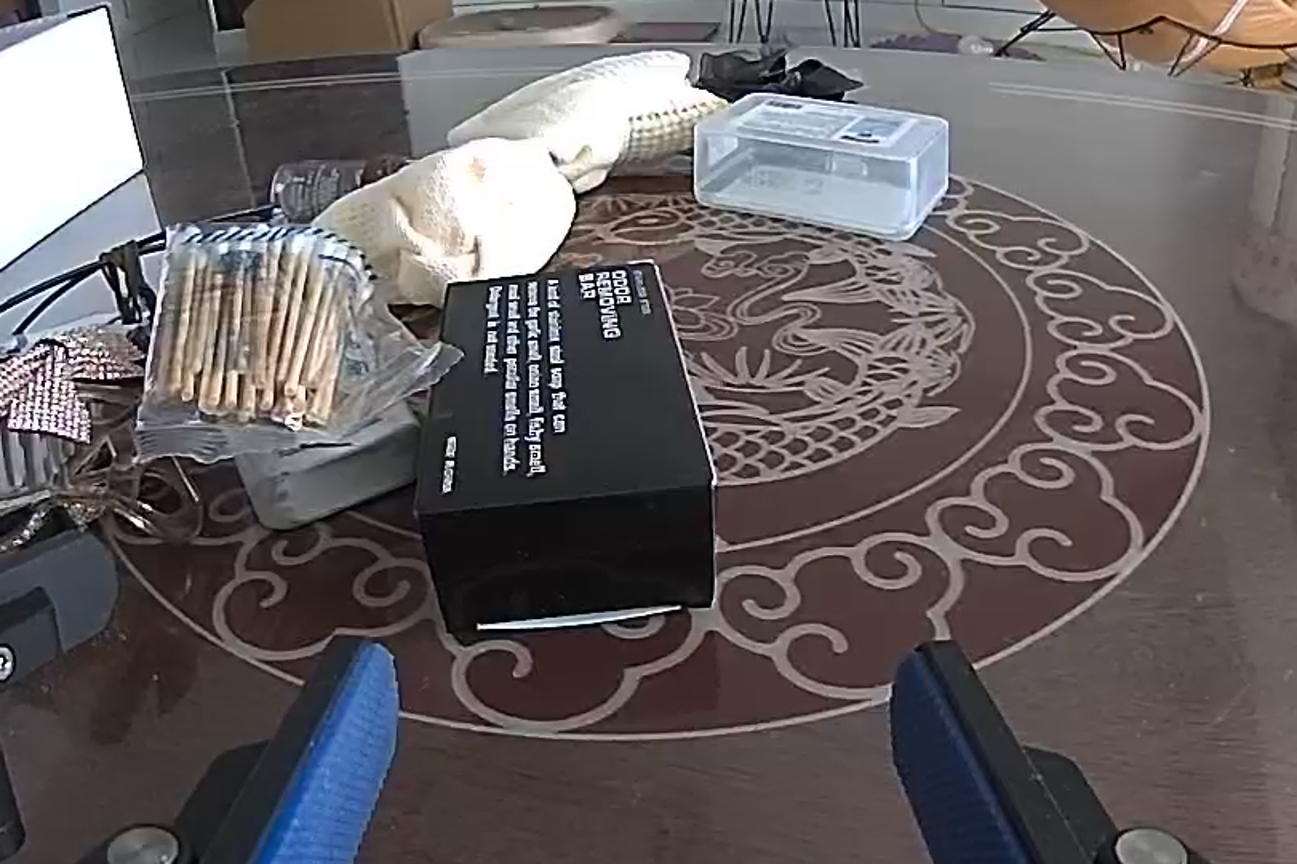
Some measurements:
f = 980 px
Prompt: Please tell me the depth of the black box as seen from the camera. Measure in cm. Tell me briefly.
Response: The black box sits about 19.0 cm away.

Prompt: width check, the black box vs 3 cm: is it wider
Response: Yes

